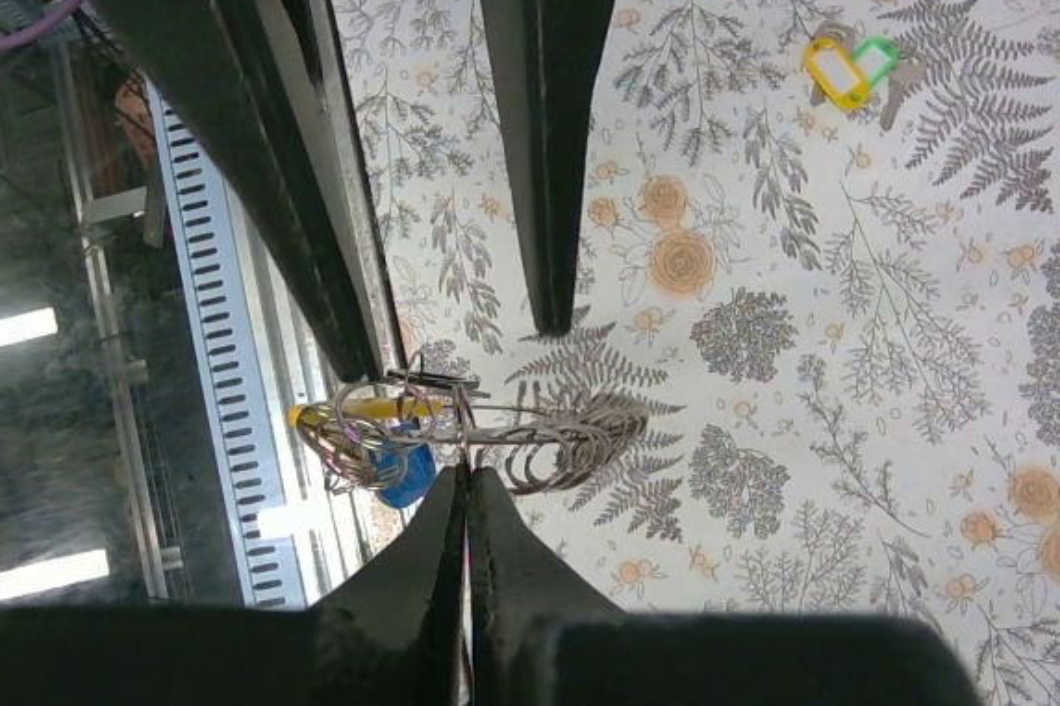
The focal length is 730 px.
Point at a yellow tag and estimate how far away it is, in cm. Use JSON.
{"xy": [844, 82], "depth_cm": 44.1}
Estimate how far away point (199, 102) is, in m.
0.09
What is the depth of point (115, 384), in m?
0.48
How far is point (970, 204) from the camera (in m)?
0.44
